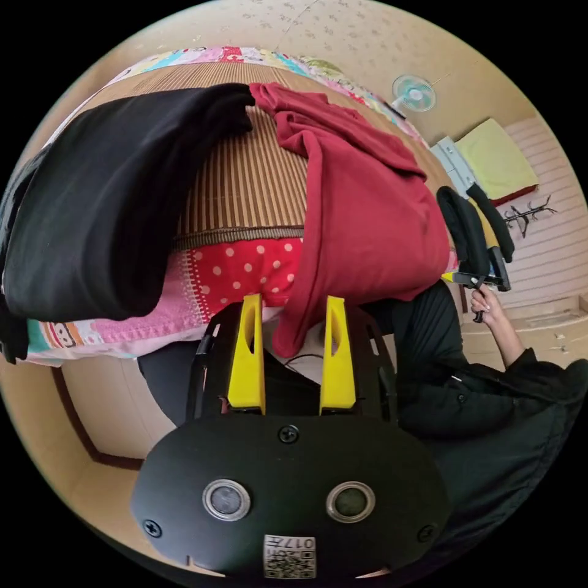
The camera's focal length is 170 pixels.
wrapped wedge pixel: Not in view
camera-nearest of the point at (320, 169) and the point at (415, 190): The point at (320, 169)
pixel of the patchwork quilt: (239, 269)
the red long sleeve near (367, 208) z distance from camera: 20.1 centimeters
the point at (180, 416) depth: 14.5 centimeters
